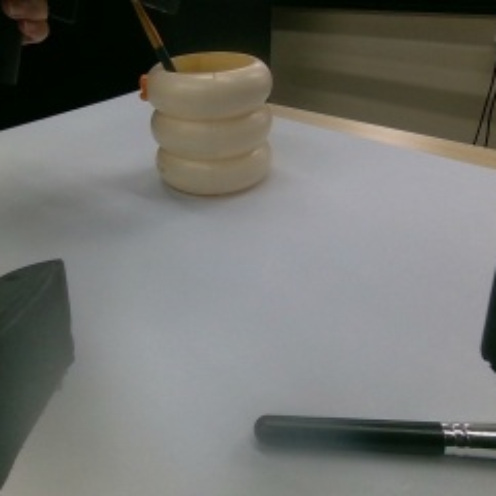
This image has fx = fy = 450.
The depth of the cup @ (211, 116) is 34 centimetres.
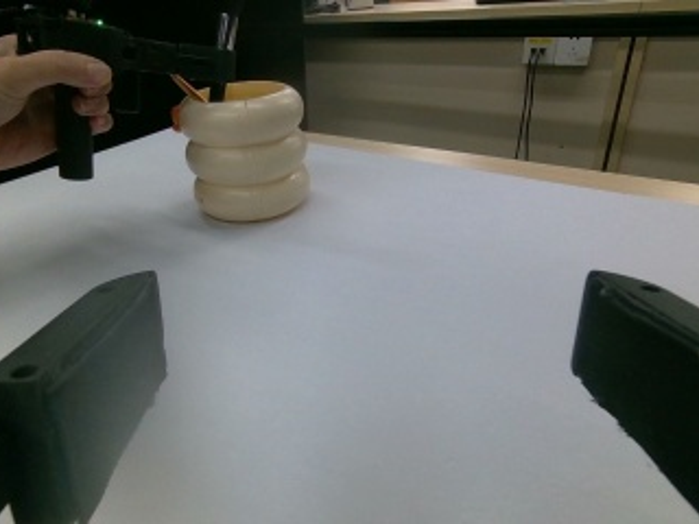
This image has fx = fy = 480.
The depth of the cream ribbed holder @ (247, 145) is 36 centimetres.
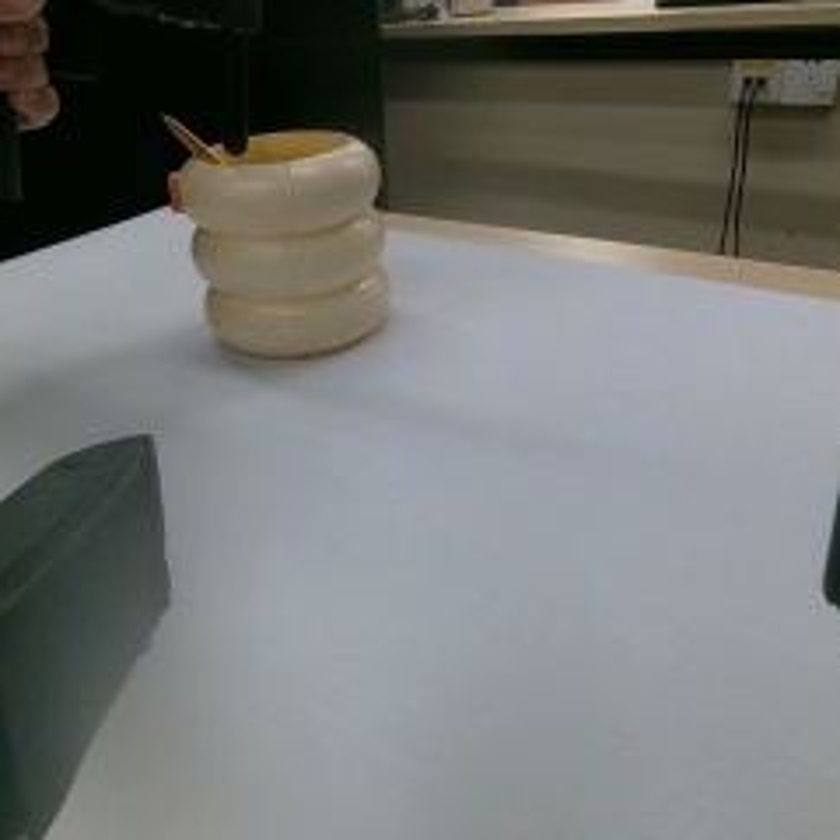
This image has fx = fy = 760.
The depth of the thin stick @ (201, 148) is 37 centimetres.
